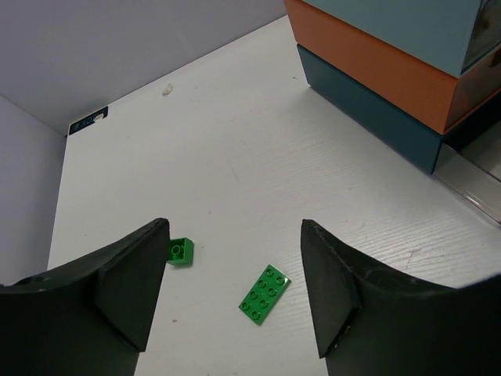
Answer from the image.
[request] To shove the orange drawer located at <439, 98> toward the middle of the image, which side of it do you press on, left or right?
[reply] right
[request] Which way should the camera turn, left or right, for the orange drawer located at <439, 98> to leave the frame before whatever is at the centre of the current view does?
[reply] left
